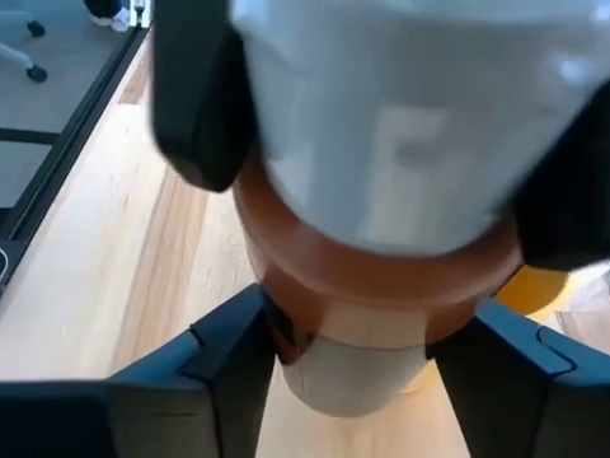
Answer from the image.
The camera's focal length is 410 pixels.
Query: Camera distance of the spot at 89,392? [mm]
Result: Roughly 35 mm.
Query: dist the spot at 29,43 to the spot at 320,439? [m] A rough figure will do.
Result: Just about 2.11 m.
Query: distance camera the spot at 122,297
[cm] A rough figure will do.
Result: Looks like 23 cm.
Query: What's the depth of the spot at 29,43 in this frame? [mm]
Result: The camera is 1742 mm from the spot at 29,43.
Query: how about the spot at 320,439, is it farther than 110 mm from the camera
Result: yes
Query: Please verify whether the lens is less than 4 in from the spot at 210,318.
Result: yes
